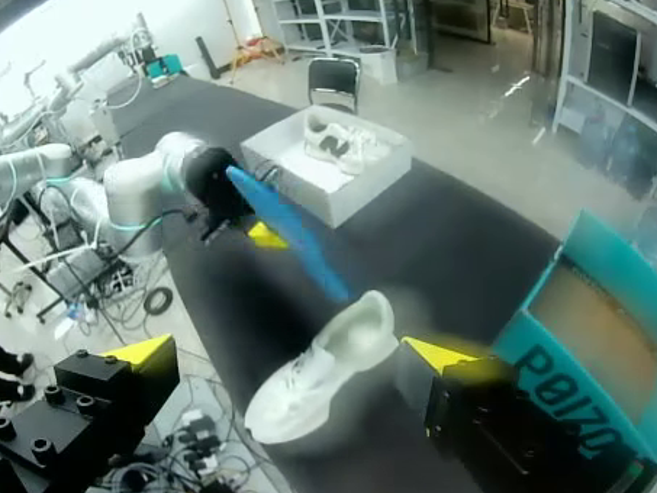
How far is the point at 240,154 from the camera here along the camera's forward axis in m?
0.974

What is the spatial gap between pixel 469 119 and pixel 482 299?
2.395 meters

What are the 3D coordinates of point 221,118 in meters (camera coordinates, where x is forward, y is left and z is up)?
(1.231, 0.473, 0.577)

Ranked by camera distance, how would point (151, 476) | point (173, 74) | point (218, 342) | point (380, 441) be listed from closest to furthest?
point (380, 441), point (218, 342), point (151, 476), point (173, 74)

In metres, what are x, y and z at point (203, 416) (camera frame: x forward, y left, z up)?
(1.003, 0.468, -0.683)

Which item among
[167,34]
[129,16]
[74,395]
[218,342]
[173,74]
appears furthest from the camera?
[167,34]

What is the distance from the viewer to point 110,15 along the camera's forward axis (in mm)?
2485

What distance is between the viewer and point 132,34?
1.066 m

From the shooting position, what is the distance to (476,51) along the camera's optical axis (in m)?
3.602

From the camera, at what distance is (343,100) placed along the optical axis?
4.823 ft

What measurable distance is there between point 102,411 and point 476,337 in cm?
54.1

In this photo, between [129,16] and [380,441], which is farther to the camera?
[129,16]

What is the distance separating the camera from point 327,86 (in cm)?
147.1

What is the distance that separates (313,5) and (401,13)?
68.43 inches

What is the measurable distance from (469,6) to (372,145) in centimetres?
527.3

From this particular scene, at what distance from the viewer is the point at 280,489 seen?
0.844 metres

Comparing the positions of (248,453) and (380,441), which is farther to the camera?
(248,453)

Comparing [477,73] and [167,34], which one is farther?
[167,34]

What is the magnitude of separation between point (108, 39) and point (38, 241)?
239.5cm

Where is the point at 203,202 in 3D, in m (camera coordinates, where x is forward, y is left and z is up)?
(0.355, 0.154, 0.054)

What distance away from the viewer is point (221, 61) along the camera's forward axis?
4.137m

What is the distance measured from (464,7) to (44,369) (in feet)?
22.868

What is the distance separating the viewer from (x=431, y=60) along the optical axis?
128.25 inches
